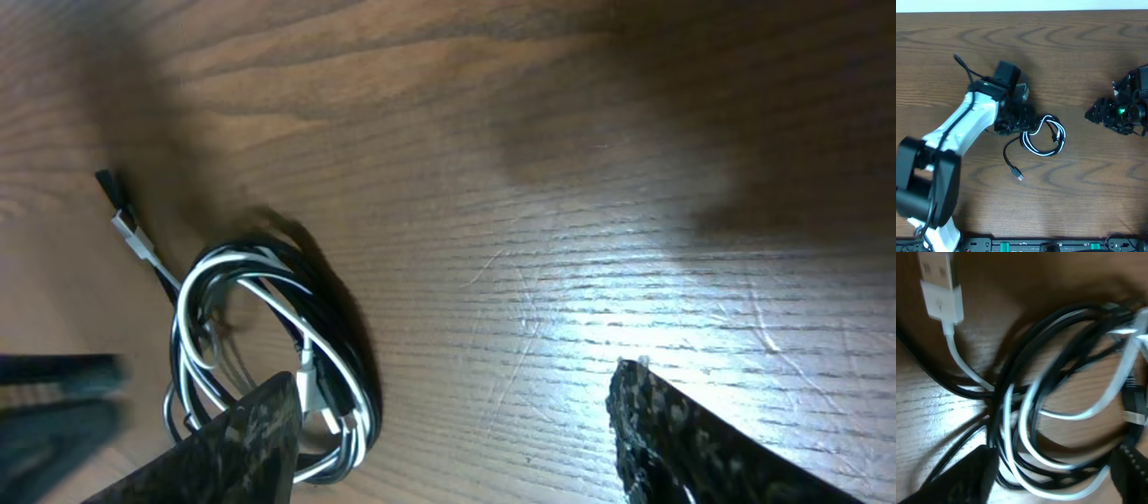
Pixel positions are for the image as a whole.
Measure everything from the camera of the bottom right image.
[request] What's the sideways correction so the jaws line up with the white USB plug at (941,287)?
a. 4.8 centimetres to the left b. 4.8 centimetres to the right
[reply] a
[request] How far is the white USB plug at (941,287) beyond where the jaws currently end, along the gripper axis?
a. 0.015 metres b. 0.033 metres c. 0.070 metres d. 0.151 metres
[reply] b
